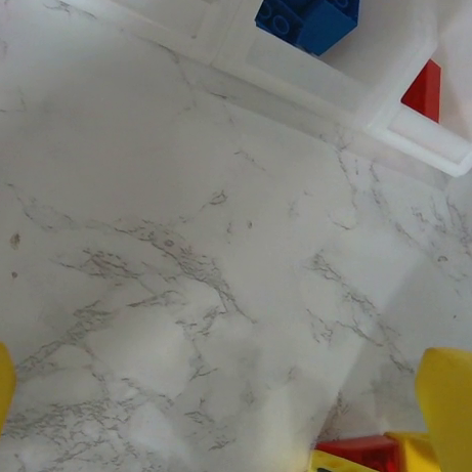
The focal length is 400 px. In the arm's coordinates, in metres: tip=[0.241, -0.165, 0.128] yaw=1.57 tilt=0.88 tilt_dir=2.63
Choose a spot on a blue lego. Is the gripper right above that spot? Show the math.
Blue lego: at (308, 20)
Where the gripper would land: (89, 344)
Error right in the picture ~ 0.125 m
Error up in the picture ~ 0.217 m
Picture right, in the arm's axes = (cos(yaw), sin(yaw)) = (cos(1.57), sin(1.57)) = (0.001, 1.000)
Picture up, in the arm's axes = (-sin(yaw), cos(yaw)) = (-1.000, 0.001)
Move = error right * picture right + error up * picture up = 0.125 * (0.001, 1.000) + 0.217 * (-1.000, 0.001) = (-0.217, 0.125) m
New position = tip + move = (0.241, -0.165) + (-0.217, 0.125) = (0.024, -0.040) m
Length of the move = sqrt((-0.217)**2 + 0.125**2) = 0.250 m
Lined up (within 0.02 m)? 0.250 >= 0.02, so no
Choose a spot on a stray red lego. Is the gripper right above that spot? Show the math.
Stray red lego: at (422, 96)
Where the gripper would land: (89, 344)
Error right in the picture ~ 0.238 m
Error up in the picture ~ 0.192 m
Picture right, in the arm's axes = (cos(yaw), sin(yaw)) = (cos(1.57), sin(1.57)) = (0.001, 1.000)
Picture up, in the arm's axes = (-sin(yaw), cos(yaw)) = (-1.000, 0.001)
Move = error right * picture right + error up * picture up = 0.238 * (0.001, 1.000) + 0.192 * (-1.000, 0.001) = (-0.192, 0.238) m
New position = tip + move = (0.241, -0.165) + (-0.192, 0.238) = (0.049, 0.073) m
Length of the move = sqrt((-0.192)**2 + 0.238**2) = 0.306 m
Lined up (within 0.02 m)? 0.306 >= 0.02, so no
